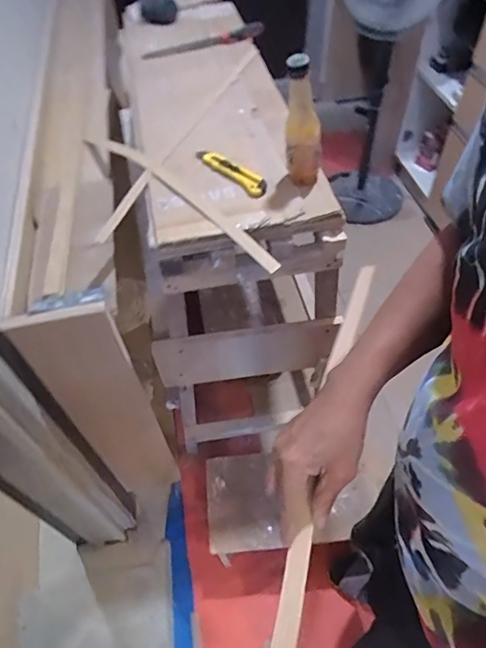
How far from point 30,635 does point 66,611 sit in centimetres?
9.6

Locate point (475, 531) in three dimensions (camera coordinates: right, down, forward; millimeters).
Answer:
(154, 137, 308)

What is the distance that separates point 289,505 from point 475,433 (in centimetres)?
22.1

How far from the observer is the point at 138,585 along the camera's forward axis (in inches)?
48.12

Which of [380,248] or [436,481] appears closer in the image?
[436,481]

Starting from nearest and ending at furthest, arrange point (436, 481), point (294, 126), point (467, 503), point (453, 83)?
point (467, 503)
point (436, 481)
point (294, 126)
point (453, 83)

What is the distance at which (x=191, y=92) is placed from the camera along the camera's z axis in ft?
3.271

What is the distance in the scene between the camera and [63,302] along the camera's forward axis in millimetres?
748

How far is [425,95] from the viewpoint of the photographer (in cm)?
193.1

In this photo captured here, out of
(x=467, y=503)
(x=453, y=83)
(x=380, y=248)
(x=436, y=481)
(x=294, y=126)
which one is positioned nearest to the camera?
(x=467, y=503)

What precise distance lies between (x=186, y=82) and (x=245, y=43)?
22.0 centimetres

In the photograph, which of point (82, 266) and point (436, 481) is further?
point (82, 266)

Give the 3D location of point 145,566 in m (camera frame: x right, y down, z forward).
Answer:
(-0.262, 0.651, 1.250)

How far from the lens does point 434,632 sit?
42.4 cm

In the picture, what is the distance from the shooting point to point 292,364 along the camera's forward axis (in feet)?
3.524

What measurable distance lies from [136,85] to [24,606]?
133.5 cm

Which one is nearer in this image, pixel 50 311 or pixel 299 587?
pixel 299 587

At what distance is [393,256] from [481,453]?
2006 millimetres

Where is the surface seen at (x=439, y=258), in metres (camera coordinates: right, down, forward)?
(0.194, -0.065, 0.461)

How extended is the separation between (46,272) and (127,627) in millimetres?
898

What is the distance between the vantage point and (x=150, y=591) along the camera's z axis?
4.019 ft

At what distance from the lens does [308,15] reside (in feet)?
7.873

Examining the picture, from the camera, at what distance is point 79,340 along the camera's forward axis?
984 millimetres
